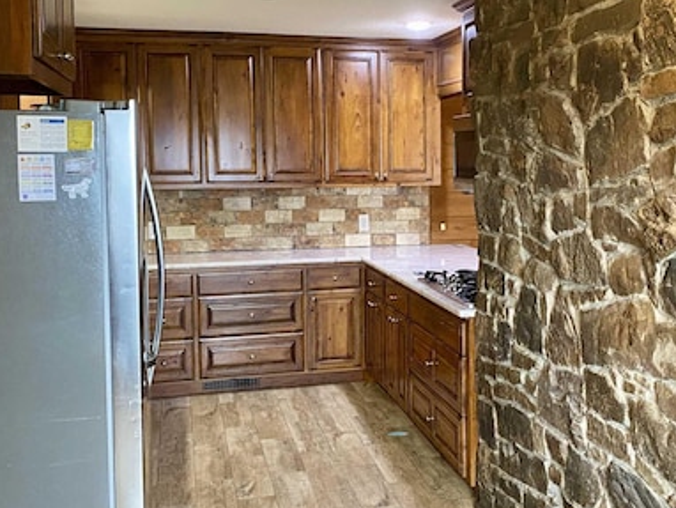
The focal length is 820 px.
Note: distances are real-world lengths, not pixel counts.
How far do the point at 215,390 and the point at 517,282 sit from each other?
113 inches

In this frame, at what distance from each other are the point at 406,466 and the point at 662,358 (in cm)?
222

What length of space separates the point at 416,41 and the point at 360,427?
8.52ft

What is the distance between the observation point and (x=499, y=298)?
319 centimetres

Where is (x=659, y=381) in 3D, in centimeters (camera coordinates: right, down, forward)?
(86, 34, 214)

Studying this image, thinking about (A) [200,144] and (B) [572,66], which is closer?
(B) [572,66]

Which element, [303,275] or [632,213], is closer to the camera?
[632,213]

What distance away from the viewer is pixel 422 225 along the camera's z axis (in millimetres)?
6127

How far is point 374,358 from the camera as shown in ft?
17.6

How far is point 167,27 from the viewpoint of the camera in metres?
5.06

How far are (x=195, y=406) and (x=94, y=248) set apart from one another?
2.77 metres

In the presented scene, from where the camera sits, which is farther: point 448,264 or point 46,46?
point 448,264

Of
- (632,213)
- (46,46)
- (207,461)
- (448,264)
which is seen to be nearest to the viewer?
(632,213)

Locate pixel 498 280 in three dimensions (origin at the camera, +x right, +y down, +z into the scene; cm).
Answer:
(63, 10, 321)

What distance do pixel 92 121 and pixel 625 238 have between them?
1612mm

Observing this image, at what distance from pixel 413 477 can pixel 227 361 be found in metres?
1.78

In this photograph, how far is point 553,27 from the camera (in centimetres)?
267

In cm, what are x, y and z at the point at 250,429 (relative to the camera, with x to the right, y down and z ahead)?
(-49, 99, 472)

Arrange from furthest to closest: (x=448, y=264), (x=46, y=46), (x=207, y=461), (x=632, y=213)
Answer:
(x=448, y=264) → (x=207, y=461) → (x=46, y=46) → (x=632, y=213)

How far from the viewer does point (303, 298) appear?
5408mm

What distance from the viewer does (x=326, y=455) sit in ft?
14.1

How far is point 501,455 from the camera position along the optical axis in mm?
3245

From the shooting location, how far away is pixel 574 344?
8.52 ft
